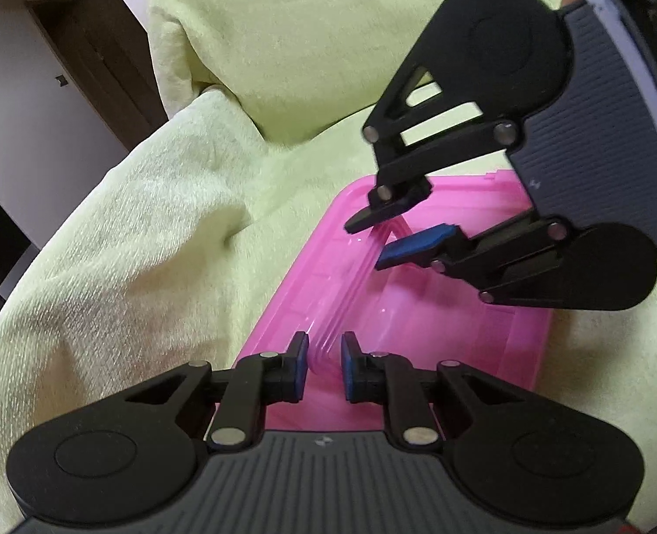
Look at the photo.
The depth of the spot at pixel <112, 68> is 184.8 centimeters.
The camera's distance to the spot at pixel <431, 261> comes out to 14.2 centimeters.
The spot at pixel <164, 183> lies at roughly 25.2 centimeters from the camera.
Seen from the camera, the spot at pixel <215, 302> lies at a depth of 26.6 centimeters.
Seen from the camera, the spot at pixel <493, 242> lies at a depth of 11.4 centimeters.
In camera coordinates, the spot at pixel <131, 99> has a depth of 206.2 centimeters.
